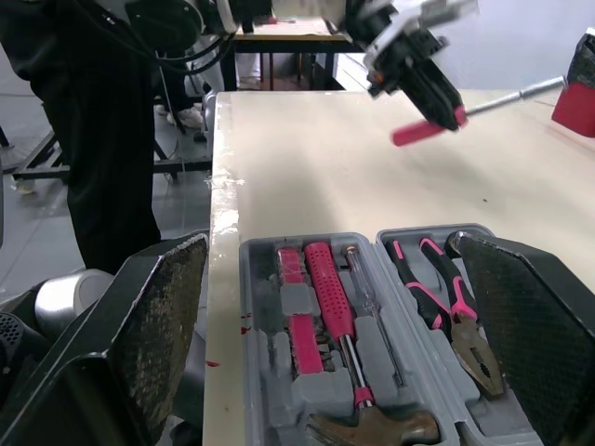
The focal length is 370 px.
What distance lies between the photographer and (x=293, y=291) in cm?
28.9

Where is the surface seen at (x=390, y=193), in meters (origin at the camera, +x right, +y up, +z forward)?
(0.111, 0.034, 0.433)

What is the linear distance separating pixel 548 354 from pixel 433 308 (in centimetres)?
22.2

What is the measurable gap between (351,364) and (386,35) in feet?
0.908

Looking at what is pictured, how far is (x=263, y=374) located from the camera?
0.782 ft

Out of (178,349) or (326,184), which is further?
(326,184)

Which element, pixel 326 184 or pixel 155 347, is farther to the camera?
pixel 326 184

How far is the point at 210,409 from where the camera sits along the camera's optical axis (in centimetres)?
22.9

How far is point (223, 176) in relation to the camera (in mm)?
468

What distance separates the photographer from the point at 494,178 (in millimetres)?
472

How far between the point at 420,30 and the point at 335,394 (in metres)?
0.301

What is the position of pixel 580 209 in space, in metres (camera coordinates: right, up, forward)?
(0.331, 0.015, 0.421)

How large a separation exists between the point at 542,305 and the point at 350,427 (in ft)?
0.577

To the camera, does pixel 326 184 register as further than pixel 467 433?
Yes

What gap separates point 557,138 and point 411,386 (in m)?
0.566

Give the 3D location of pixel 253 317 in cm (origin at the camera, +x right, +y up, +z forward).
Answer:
(-3.3, -7.1, 27.3)

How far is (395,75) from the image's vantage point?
0.337m

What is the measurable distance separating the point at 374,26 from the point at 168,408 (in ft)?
1.147

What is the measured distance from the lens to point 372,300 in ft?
0.942

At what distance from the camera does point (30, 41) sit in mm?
770

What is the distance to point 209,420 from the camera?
8.80 inches

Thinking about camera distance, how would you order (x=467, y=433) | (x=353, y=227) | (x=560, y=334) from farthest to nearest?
(x=353, y=227), (x=467, y=433), (x=560, y=334)

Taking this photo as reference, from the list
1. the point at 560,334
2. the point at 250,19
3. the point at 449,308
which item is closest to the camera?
the point at 560,334
